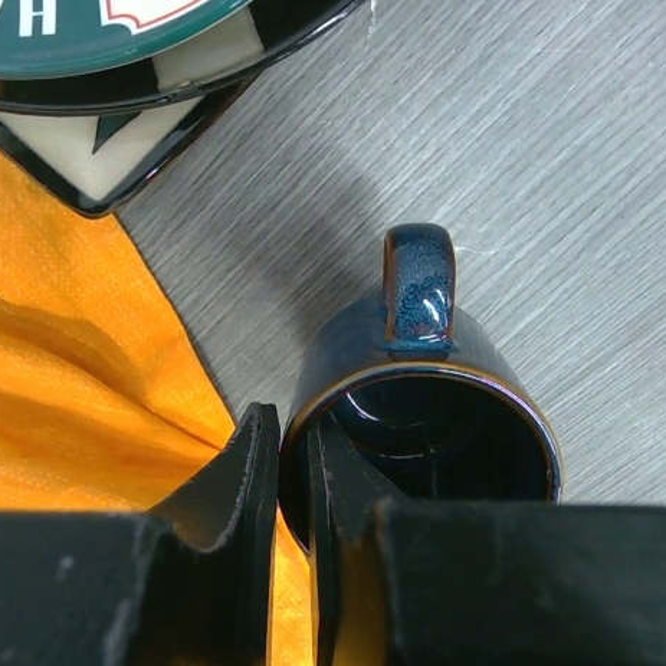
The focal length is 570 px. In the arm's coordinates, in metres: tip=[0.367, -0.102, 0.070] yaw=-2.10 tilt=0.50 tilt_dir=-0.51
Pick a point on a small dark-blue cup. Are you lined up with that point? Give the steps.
Small dark-blue cup: pixel (416, 387)
Spot straight below the gripper: (295, 343)
Error right in the picture ≈ 0.040 m
Error up in the picture ≈ -0.008 m
Picture right, in the arm's axes = (cos(yaw), sin(yaw)) = (cos(-2.10), sin(-2.10)) = (-0.505, -0.863)
Picture up, in the arm's axes = (-sin(yaw), cos(yaw)) = (0.863, -0.505)
Move = error right × picture right + error up × picture up = 0.040 × (-0.505, -0.863) + (-0.008) × (0.863, -0.505) = (-0.027, -0.030) m
New position = tip + move = (0.367, -0.102) + (-0.027, -0.030) = (0.340, -0.132) m
Distance to move = √((-0.027)² + (-0.030)²) = 0.040 m
Lined up (within 0.02 m)? 0.040 ≥ 0.02, so no
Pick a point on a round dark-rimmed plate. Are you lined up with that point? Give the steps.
Round dark-rimmed plate: pixel (261, 35)
Spot straight below the gripper: (295, 343)
Error right in the picture ≈ -0.007 m
Error up in the picture ≈ 0.092 m
Picture right, in the arm's axes = (cos(yaw), sin(yaw)) = (cos(-2.10), sin(-2.10)) = (-0.505, -0.863)
Picture up, in the arm's axes = (-sin(yaw), cos(yaw)) = (0.863, -0.505)
Move = error right × picture right + error up × picture up = -0.007 × (-0.505, -0.863) + 0.092 × (0.863, -0.505) = (0.083, -0.040) m
New position = tip + move = (0.367, -0.102) + (0.083, -0.040) = (0.450, -0.142) m
Distance to move = √(0.083² + (-0.040)²) = 0.092 m
Lined up (within 0.02 m)? 0.092 ≥ 0.02, so no
